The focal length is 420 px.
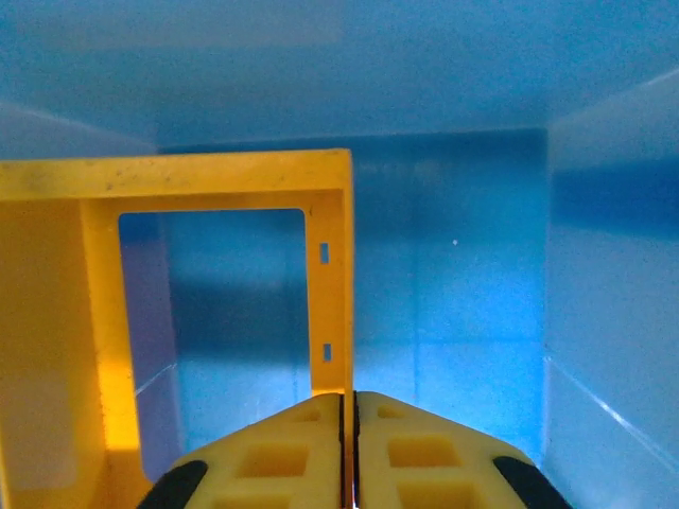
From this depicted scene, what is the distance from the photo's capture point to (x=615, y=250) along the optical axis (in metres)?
0.101

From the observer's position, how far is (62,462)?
91 mm

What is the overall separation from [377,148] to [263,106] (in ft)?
0.143

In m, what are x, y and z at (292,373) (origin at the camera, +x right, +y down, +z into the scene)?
(-0.017, 0.041, 0.142)

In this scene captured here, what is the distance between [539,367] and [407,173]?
77 millimetres

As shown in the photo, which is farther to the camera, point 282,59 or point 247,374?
point 247,374

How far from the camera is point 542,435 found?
5.49 inches

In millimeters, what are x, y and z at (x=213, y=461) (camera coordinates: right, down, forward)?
(-20, 31, 62)

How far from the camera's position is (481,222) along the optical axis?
13.1 centimetres

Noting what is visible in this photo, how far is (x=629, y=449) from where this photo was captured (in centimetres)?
10.0

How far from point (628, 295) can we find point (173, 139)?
131mm

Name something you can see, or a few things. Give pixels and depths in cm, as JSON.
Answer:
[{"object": "blue container", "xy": [456, 298], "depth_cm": 13.5}]

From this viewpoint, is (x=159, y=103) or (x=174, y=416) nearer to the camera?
(x=159, y=103)

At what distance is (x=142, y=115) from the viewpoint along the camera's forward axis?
10.0 cm

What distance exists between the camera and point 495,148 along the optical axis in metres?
0.127

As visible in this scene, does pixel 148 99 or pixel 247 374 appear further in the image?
pixel 247 374

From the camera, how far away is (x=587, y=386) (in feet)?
0.381

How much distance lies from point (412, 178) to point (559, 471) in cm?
10.6
